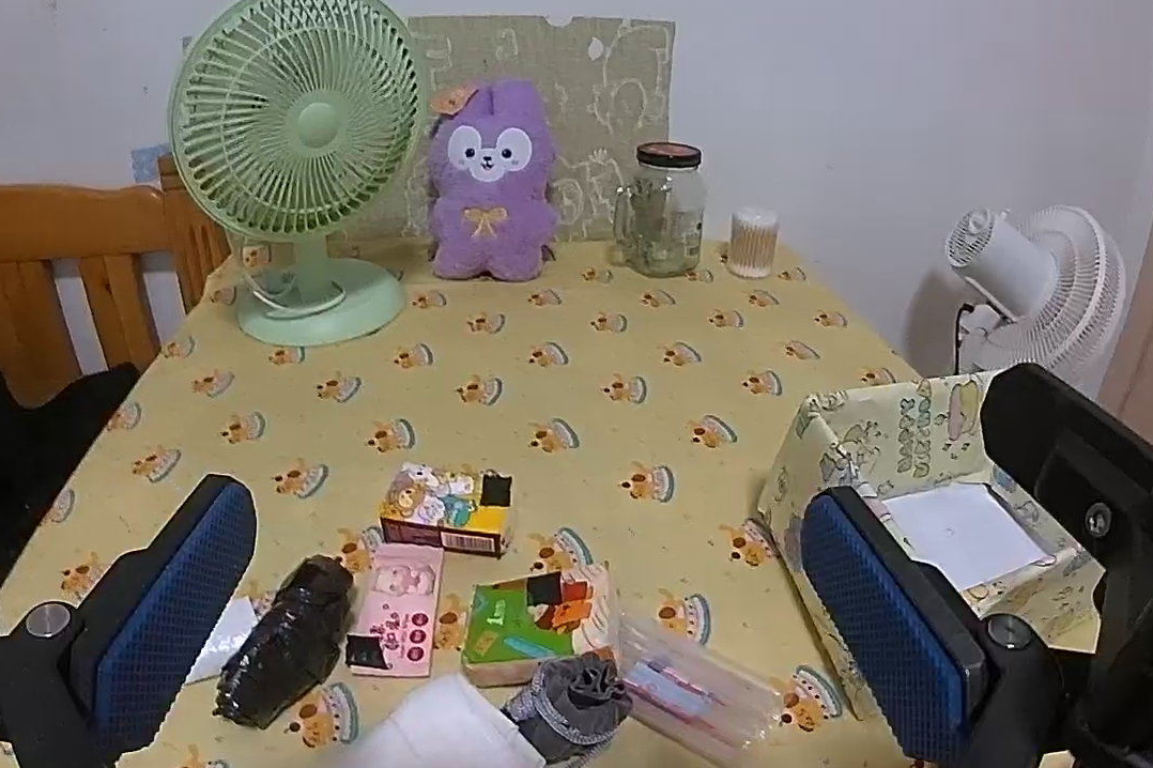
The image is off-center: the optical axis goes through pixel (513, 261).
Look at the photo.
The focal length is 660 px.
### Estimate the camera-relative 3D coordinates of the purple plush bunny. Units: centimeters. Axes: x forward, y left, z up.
(69.7, 3.6, 14.6)

